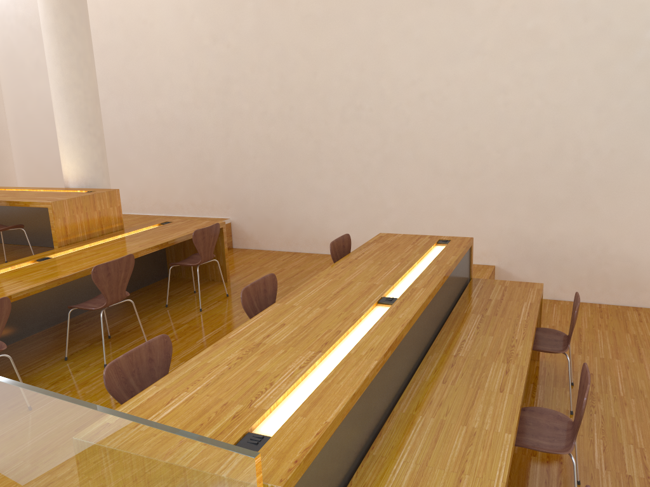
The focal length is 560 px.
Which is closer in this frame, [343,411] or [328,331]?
[343,411]

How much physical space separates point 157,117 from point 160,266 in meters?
2.27

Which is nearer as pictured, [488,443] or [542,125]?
[488,443]

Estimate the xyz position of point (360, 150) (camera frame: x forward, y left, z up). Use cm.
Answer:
(606, -39, 100)

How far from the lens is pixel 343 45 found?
5873 millimetres

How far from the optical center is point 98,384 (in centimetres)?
351

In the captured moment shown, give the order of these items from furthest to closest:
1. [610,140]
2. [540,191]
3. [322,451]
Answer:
[540,191] > [610,140] > [322,451]

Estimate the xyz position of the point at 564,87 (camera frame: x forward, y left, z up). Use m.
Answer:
(5.14, -2.19, 1.43)

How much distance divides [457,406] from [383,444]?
0.45 meters

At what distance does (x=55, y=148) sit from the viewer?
25.7ft

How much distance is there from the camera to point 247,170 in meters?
6.68

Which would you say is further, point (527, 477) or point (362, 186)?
point (362, 186)

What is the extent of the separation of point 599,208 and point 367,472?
4.14 meters

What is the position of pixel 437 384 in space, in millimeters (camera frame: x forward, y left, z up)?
(2723, -542, -683)

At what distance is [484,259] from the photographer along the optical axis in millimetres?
5791

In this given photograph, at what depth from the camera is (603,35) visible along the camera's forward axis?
4.93m

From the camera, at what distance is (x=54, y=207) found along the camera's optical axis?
4.58 m

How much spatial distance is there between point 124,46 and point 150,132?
1.09m

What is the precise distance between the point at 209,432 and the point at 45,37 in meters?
4.77

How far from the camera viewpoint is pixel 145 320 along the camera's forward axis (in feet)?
15.1

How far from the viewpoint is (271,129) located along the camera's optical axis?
21.1 feet

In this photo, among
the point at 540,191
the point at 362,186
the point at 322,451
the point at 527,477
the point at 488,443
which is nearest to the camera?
the point at 322,451

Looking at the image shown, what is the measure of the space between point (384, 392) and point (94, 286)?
3.40 metres
